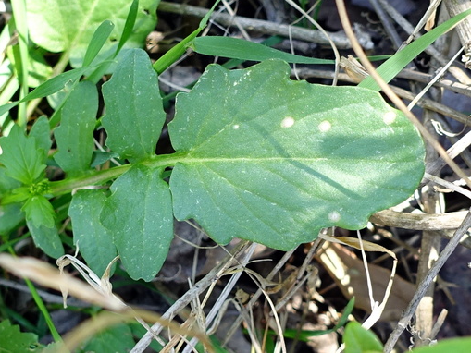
How long is the plant stem at pixel [109, 174] in actual size?
(A) 51 mm
(B) 74 mm
(C) 24 mm
(D) 35 mm

(D)

is the large green leaf at pixel [286, 156] thinner than 30 mm across
(A) Yes
(B) No

(B)

In the real world, how wide is the thin blade of grass at pixel [246, 51]?

4 mm

